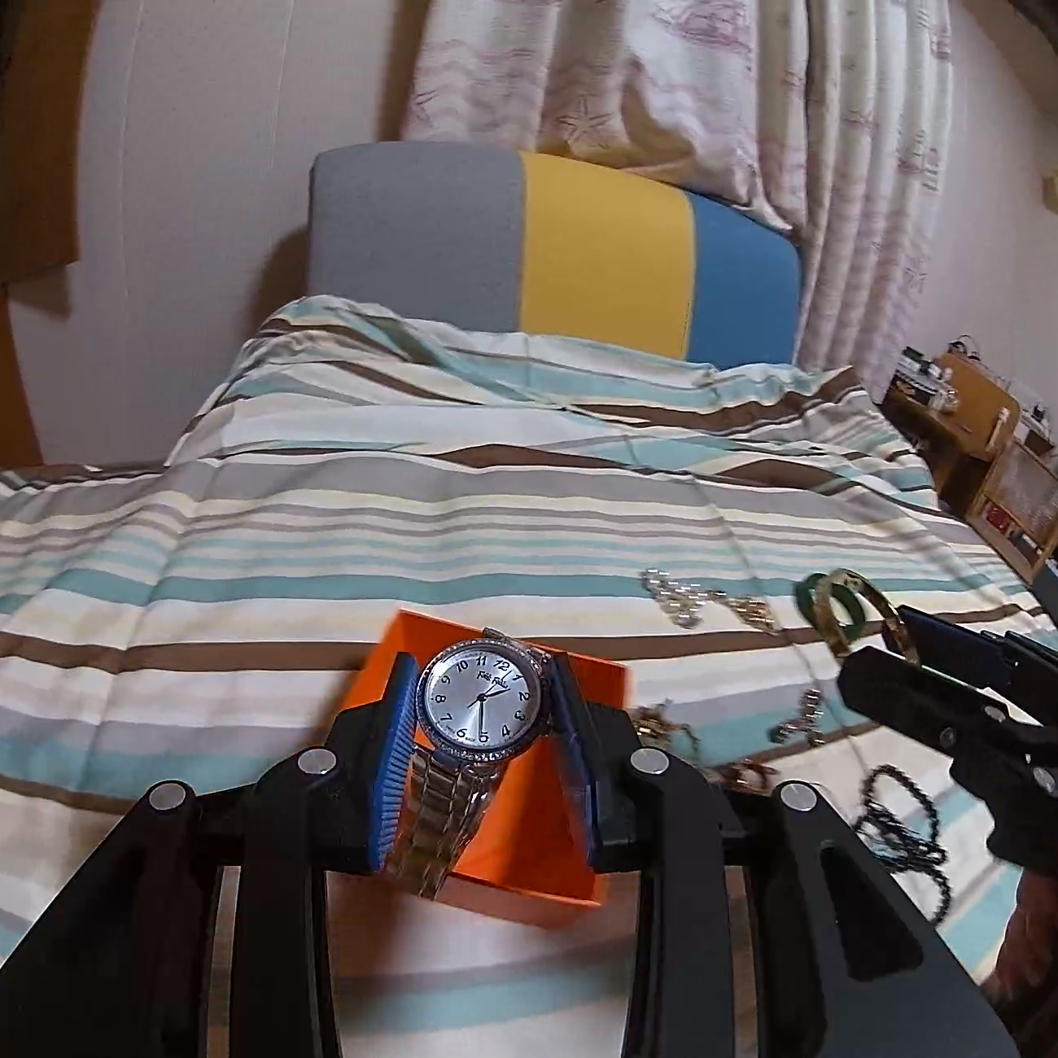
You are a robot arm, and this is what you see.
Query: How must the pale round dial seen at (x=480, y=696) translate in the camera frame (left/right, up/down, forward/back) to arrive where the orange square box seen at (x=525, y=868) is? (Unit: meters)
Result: 0.018 metres right, 0.095 metres down, 0.057 metres forward.
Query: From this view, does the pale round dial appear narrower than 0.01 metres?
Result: No.
